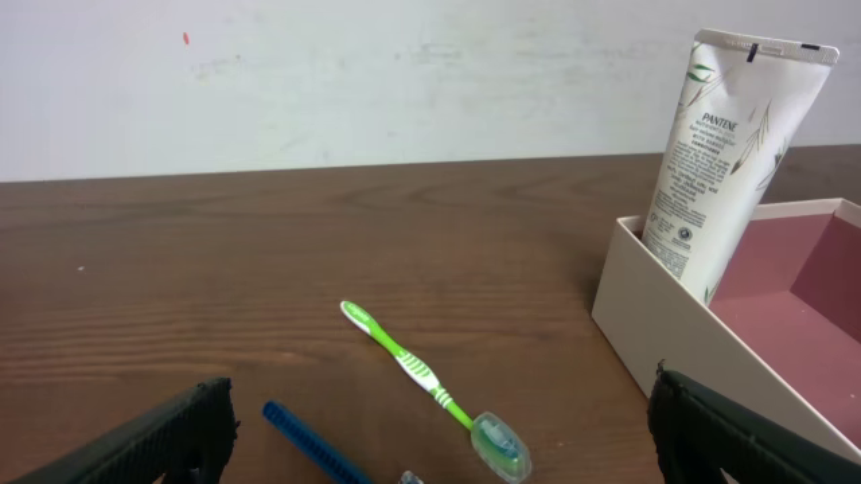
* **TCP lateral offset to the green-and-white toothbrush at pixel column 416, row 366:** 0.011 m to the left
* **remaining TCP advance to the green-and-white toothbrush at pixel column 416, row 366:** 0.157 m
